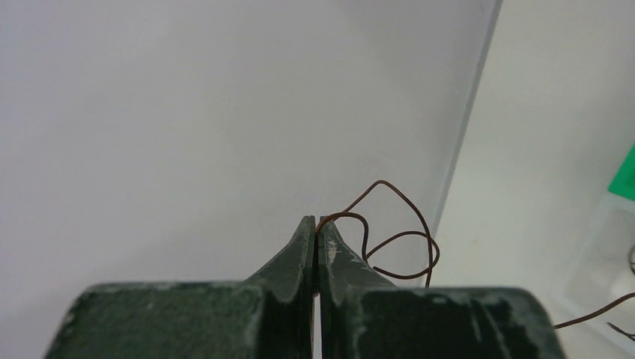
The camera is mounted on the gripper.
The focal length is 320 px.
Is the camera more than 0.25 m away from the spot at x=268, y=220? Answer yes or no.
Yes
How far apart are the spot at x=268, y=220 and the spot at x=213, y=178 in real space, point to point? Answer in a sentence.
They're about 0.107 m apart.
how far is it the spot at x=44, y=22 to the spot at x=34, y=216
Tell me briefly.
Somewhere around 0.238 m.
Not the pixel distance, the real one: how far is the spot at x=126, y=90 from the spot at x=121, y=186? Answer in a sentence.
They're about 0.129 m apart.
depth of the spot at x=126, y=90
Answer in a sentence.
The spot at x=126, y=90 sits about 0.422 m away.
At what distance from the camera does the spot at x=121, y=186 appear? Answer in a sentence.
The camera is 0.434 m from the spot at x=121, y=186.
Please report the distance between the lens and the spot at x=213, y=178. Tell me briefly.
Looks like 0.475 m.
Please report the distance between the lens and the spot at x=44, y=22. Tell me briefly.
Around 0.384 m.
